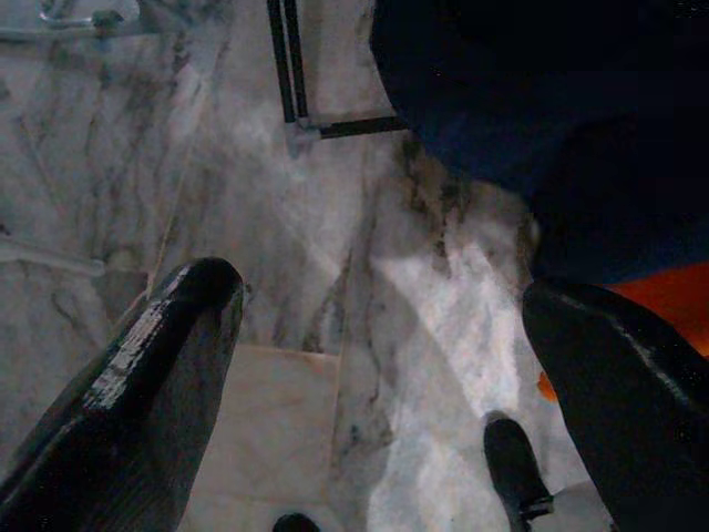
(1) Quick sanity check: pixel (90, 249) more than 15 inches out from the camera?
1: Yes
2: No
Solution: 1
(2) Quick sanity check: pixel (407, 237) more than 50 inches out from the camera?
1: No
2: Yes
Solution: 1
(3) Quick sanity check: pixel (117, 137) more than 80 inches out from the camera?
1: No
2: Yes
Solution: 1
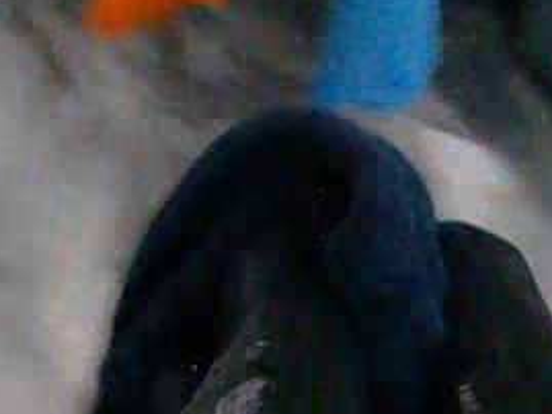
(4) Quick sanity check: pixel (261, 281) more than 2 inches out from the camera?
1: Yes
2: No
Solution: 1
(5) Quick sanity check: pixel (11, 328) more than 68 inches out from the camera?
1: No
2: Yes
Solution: 1
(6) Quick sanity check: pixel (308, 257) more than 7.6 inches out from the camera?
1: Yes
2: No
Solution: 2
